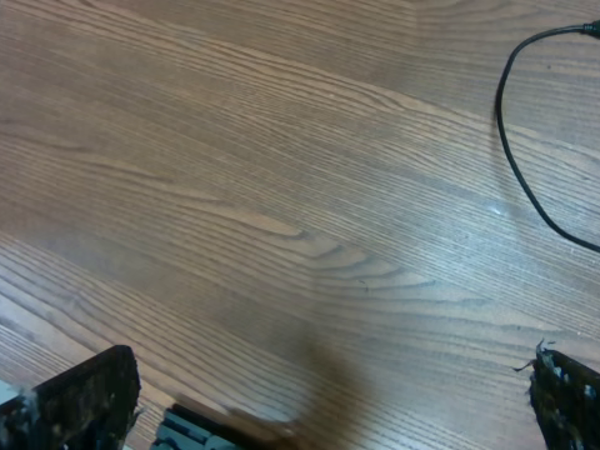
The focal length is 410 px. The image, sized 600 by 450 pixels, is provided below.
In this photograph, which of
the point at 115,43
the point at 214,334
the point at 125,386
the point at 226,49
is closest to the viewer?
the point at 125,386

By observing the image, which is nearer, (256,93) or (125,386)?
(125,386)

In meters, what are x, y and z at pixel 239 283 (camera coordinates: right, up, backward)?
(-0.059, -0.058, -0.412)

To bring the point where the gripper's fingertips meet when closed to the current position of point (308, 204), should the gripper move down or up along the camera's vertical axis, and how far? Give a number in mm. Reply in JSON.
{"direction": "up", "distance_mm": 54}

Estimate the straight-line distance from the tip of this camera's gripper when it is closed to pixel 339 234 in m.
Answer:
0.302

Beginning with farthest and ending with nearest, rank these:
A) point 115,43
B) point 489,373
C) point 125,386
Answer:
point 115,43, point 489,373, point 125,386

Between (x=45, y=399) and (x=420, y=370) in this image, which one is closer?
(x=45, y=399)

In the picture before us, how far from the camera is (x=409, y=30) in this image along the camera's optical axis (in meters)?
0.402

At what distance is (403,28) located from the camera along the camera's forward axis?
40.4 centimetres

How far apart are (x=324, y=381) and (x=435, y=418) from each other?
0.347 ft

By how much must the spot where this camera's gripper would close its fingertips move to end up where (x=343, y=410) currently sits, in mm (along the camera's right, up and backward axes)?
(32, -139, -279)

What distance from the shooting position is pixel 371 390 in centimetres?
37.0

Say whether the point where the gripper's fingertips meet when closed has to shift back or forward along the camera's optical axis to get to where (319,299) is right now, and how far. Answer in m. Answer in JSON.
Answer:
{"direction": "forward", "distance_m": 0.297}

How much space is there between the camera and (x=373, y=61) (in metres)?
0.407

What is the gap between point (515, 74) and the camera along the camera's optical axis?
37.2 cm

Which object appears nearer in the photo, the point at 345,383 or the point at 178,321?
the point at 345,383

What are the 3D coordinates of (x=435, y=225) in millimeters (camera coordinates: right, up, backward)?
(128, -1, -374)

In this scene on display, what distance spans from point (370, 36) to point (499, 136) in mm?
165

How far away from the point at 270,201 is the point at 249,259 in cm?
6.1

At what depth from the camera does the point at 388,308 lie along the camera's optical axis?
0.375 m

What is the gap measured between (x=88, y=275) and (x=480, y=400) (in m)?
0.413

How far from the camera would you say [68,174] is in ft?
1.558

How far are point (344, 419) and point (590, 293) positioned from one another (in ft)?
0.819

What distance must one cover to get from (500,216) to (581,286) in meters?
0.093

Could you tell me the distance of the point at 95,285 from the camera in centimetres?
45.0

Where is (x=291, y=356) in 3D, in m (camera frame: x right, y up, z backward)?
(-0.007, -0.126, -0.391)

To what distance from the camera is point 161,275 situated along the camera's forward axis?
43.3 centimetres
